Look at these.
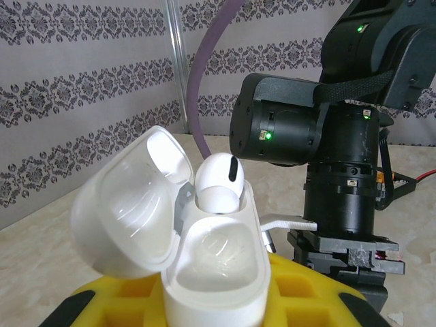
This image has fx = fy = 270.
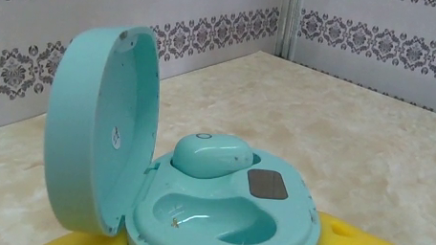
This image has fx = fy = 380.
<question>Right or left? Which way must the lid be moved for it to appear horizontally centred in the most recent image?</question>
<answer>Right</answer>
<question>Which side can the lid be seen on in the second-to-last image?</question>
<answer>Left</answer>
